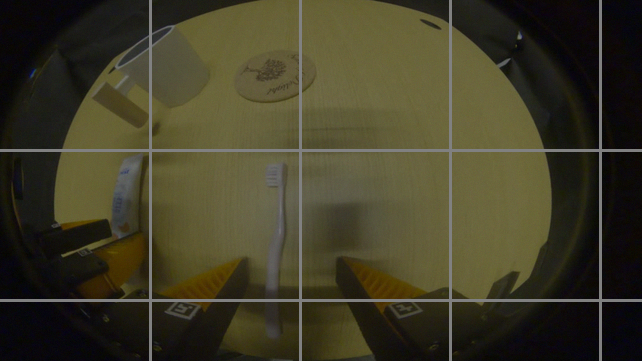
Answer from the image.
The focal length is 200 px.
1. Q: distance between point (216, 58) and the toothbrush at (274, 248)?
Straight-line distance, point (216, 58) to the toothbrush at (274, 248): 27.4 centimetres.
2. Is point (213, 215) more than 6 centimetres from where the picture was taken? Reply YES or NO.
YES
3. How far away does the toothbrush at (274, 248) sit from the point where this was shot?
The camera is separated from the toothbrush at (274, 248) by 13.8 centimetres.
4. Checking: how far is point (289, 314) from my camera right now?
From the viewpoint of this photo, point (289, 314) is 12.8 centimetres away.
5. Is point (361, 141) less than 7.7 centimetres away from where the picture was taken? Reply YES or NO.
NO
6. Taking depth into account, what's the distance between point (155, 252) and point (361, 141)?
Point (155, 252) and point (361, 141) are 23.7 centimetres apart.
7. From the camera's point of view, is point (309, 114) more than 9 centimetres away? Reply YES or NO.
YES
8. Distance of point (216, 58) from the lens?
The camera depth at point (216, 58) is 18.7 centimetres.
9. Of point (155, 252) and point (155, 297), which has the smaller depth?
Of point (155, 297) and point (155, 252), the one nearer the lens is point (155, 297).
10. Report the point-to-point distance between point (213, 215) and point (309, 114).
The segment joining point (213, 215) and point (309, 114) has a length of 13.2 centimetres.
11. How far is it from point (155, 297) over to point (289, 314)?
The distance from point (155, 297) to point (289, 314) is 11.3 centimetres.
